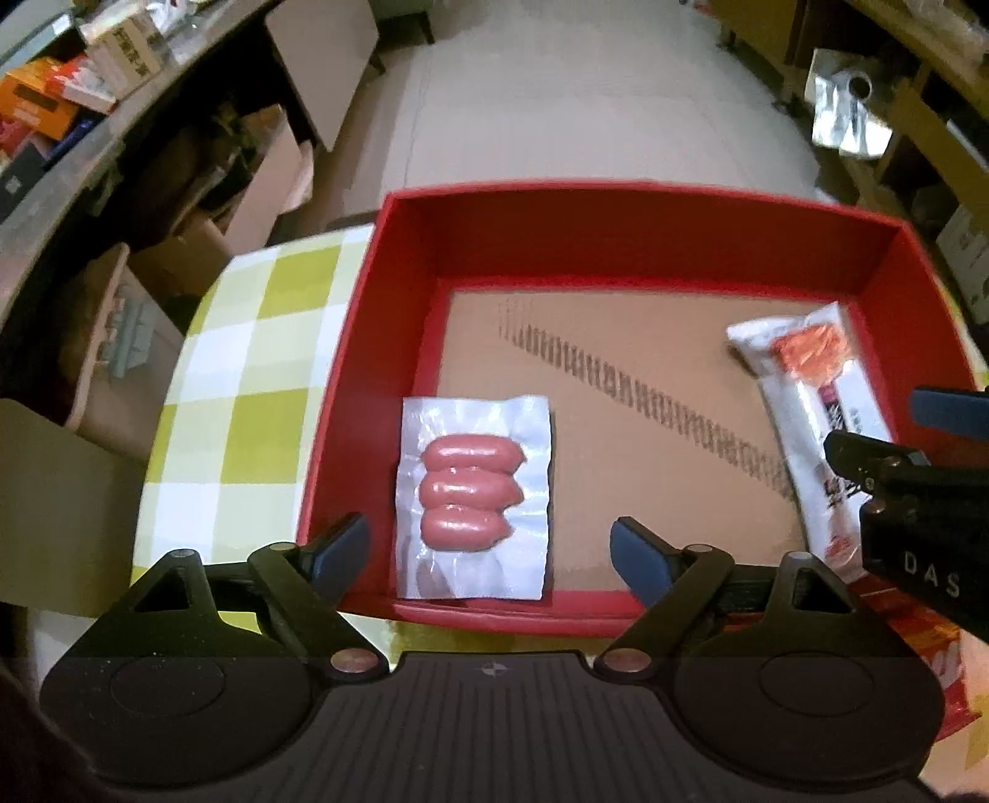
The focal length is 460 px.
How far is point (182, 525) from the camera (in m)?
0.226
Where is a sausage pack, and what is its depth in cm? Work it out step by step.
Position in the image: (473, 495)
Edges: (472, 597), (473, 399)
Size in pixels = sqrt((473 - 472)^2 + (597 - 399)^2) = 198 px
Real size: about 8.8 cm
Depth = focal length * real size / size in pixels = 460 * 8.8 / 198 = 20.4 cm
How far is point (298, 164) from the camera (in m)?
0.549
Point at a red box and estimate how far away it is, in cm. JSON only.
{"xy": [619, 229], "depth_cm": 21.0}
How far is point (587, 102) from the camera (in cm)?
76.0
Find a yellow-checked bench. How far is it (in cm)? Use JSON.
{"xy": [248, 383], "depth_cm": 25.6}
